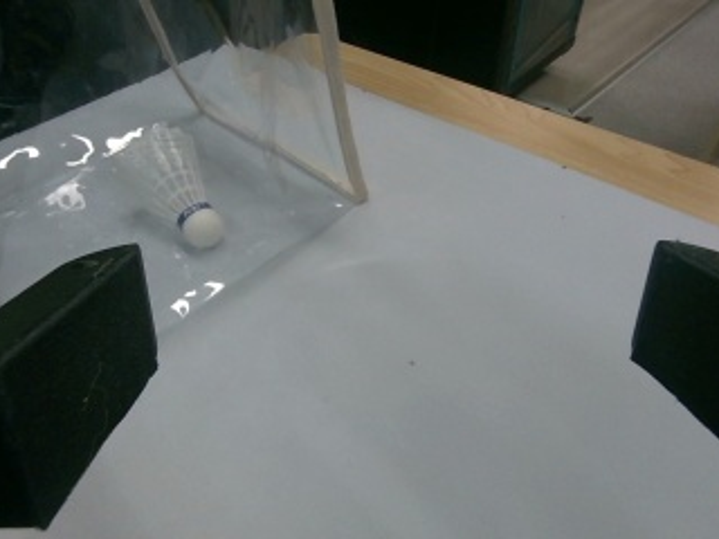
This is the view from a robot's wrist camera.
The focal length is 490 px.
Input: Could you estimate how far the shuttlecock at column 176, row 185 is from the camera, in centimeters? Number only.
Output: 34.2
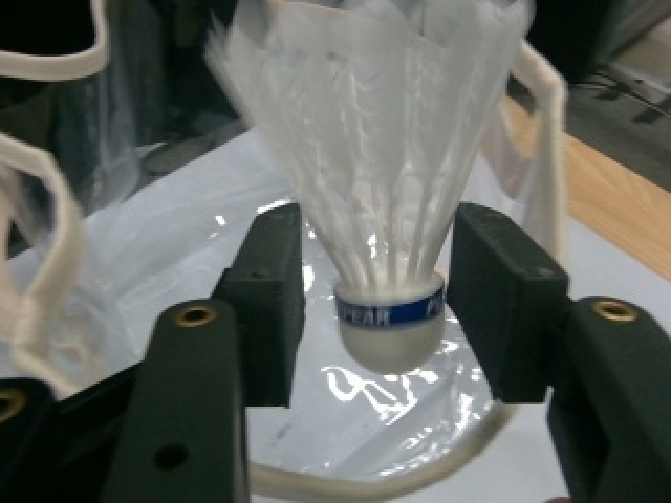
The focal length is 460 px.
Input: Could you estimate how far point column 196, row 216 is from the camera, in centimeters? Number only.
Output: 40.3
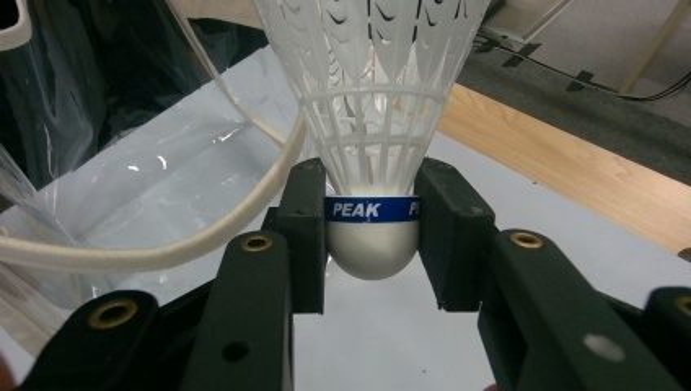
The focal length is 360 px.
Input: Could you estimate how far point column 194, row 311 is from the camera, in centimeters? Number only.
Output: 6.9
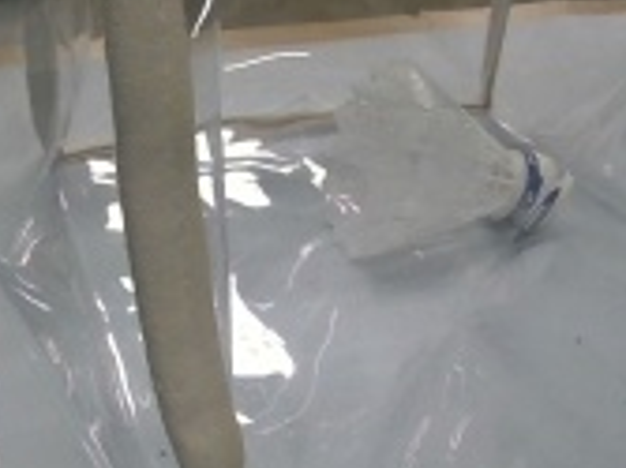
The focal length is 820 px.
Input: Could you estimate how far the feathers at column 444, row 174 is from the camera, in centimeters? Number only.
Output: 33.3
